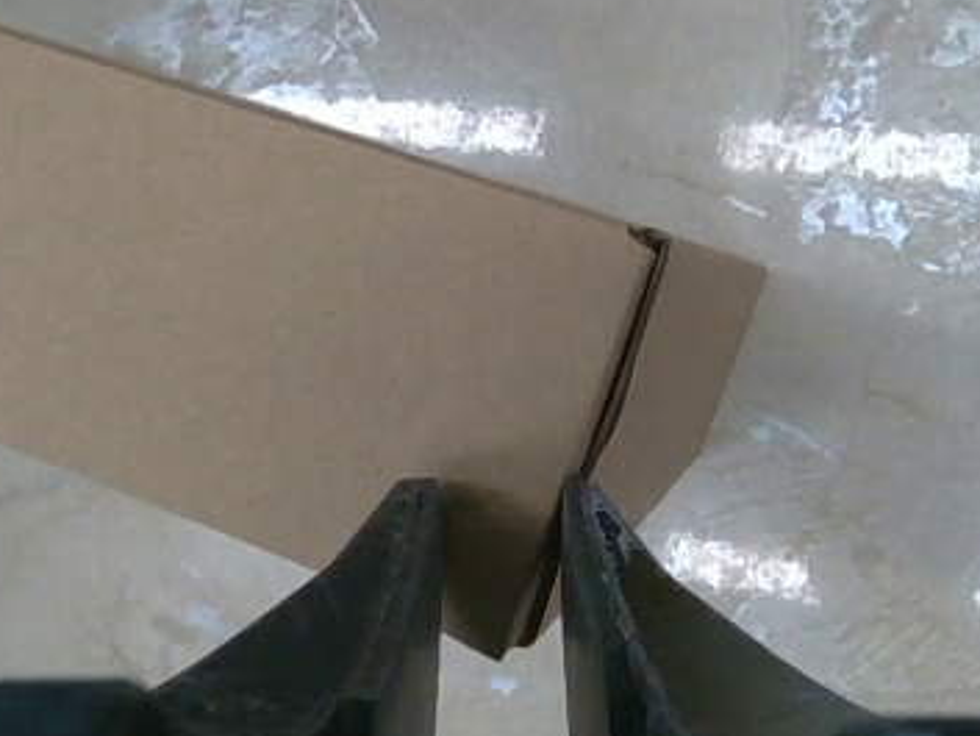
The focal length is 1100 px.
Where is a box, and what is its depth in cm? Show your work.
Position in the image: (248, 315)
Edges: (68, 463), (184, 90)
Span in pixels = √((184 - 68)² + (463 - 90)²) = 391 px
Physical span ≈ 5.8 cm
Distance = focal length · physical span / span in pixels = 1100 · 5.8 / 391 = 16.3 cm
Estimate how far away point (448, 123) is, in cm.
33.8
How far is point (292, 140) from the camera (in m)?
0.154
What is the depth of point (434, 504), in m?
0.135
